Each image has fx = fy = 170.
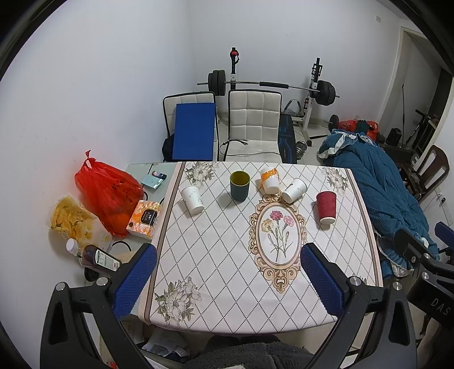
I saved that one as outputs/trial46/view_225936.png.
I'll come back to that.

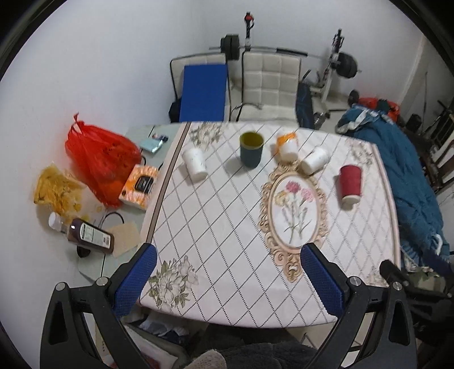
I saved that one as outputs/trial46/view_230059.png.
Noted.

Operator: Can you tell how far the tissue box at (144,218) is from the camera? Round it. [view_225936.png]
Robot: 57 centimeters.
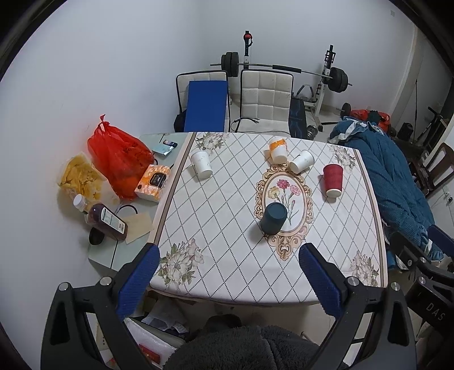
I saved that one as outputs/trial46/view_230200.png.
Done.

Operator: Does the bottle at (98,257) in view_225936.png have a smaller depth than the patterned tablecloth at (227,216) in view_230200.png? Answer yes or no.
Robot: Yes.
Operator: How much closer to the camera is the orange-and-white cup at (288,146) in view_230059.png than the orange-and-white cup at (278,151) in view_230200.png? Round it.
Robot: 12 centimeters.
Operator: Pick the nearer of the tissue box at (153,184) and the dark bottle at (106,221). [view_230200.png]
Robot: The dark bottle.
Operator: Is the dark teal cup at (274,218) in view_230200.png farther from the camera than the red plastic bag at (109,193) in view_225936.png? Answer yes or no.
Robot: No.
